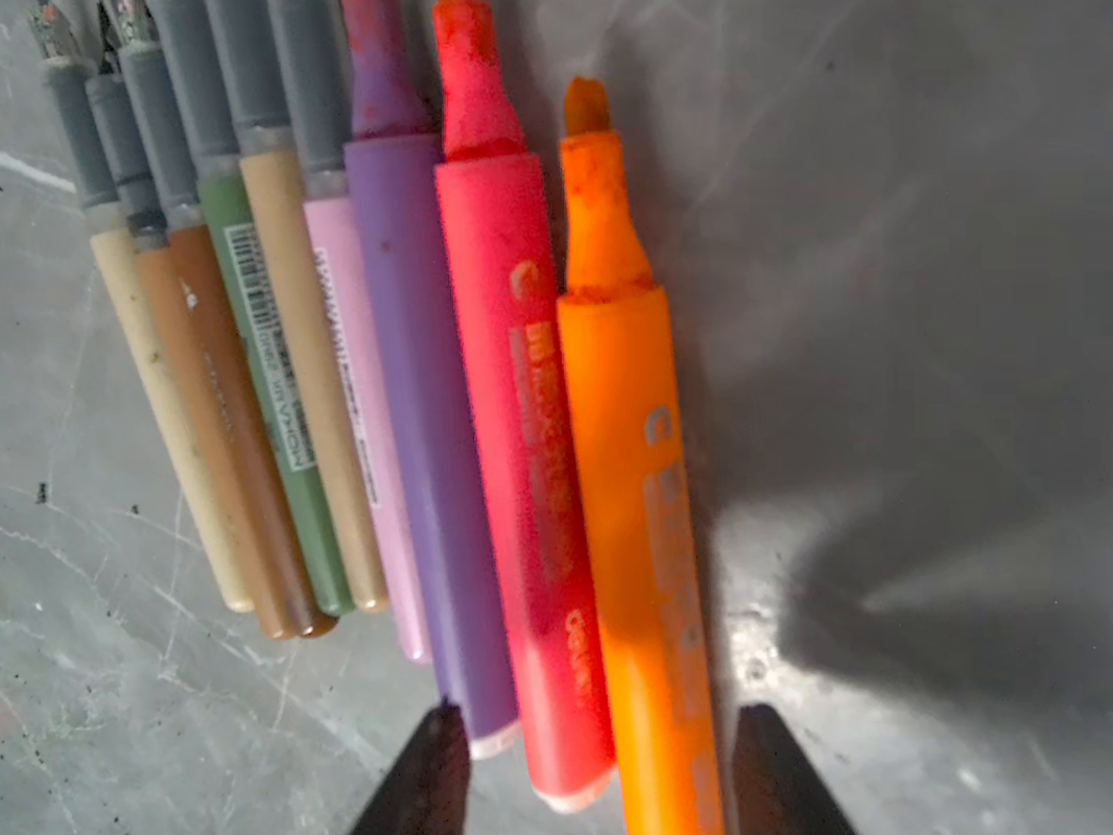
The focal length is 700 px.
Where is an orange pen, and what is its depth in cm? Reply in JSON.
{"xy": [640, 517], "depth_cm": 9.6}
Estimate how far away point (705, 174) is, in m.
0.095
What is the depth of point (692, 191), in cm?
9.6
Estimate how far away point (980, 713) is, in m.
0.095
